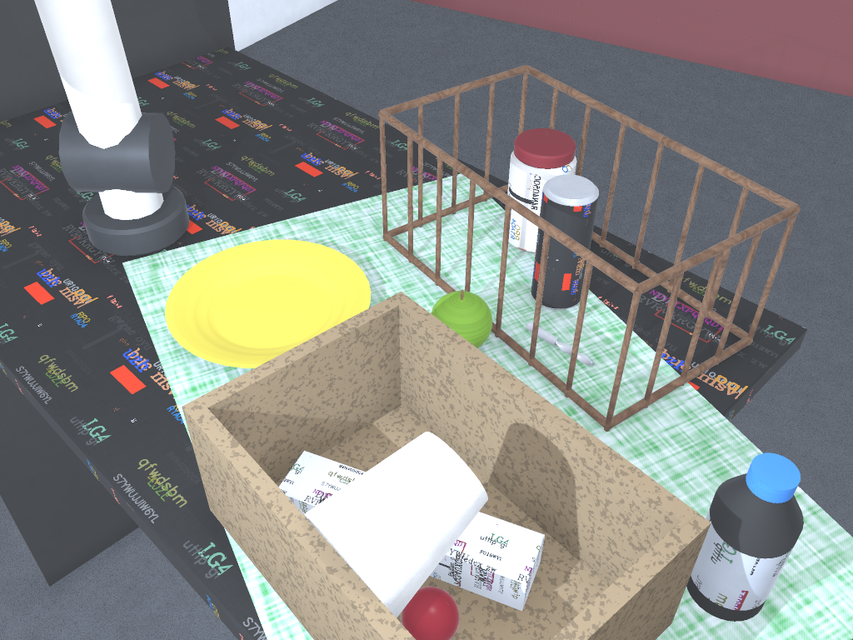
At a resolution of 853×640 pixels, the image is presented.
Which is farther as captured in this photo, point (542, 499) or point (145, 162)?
point (145, 162)

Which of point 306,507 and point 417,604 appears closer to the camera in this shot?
point 417,604

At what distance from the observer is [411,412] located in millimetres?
725

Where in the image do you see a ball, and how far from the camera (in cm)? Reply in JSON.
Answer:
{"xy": [431, 615], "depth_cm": 53.9}

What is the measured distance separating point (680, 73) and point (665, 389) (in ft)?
10.339

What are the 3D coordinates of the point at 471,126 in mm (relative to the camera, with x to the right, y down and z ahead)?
(173, -753, 3164)

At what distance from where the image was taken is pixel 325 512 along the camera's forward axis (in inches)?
18.80

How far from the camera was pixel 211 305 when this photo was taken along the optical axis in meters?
0.837

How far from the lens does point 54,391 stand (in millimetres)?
751

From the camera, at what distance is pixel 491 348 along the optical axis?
798mm

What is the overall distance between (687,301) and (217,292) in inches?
19.29

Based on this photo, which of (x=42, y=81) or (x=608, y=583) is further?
(x=42, y=81)

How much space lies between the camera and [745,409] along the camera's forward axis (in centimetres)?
203.1

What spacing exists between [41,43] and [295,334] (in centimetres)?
66.4

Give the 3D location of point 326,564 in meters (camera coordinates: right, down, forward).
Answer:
(-0.059, 0.143, 0.478)

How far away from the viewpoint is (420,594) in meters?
0.551

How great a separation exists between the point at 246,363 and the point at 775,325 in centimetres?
52.8

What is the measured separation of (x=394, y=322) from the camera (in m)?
0.666
